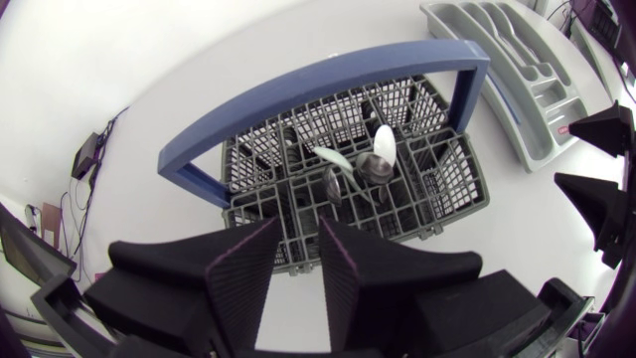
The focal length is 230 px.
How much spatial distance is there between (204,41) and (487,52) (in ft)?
2.296

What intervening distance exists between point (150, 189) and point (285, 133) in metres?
0.392

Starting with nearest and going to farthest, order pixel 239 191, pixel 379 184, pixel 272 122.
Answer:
1. pixel 379 184
2. pixel 239 191
3. pixel 272 122

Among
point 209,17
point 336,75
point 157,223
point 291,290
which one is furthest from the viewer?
point 209,17

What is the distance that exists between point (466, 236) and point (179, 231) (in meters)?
0.446

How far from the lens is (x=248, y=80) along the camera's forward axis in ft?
1.420

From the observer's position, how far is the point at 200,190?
15.5 centimetres

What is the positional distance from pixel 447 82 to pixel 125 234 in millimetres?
739

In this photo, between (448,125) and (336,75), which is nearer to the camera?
(336,75)

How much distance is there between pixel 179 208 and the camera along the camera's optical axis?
0.360m

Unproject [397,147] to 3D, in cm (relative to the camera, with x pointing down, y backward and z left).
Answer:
(-1.2, -17.0, -7.1)

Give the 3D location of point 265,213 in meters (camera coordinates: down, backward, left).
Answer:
(0.045, -0.194, 0.038)

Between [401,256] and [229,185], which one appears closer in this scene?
[401,256]

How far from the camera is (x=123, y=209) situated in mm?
418

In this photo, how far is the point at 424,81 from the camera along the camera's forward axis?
0.183 m

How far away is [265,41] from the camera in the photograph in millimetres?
476

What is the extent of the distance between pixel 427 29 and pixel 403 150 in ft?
1.221

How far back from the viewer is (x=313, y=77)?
0.090 meters

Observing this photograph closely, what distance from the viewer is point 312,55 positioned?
1.338 ft

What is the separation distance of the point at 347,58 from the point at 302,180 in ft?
0.368

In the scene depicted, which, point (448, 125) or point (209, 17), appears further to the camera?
point (209, 17)

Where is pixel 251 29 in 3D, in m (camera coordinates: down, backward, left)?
(-0.360, -0.523, 0.154)

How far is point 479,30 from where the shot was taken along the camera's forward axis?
27.0 cm
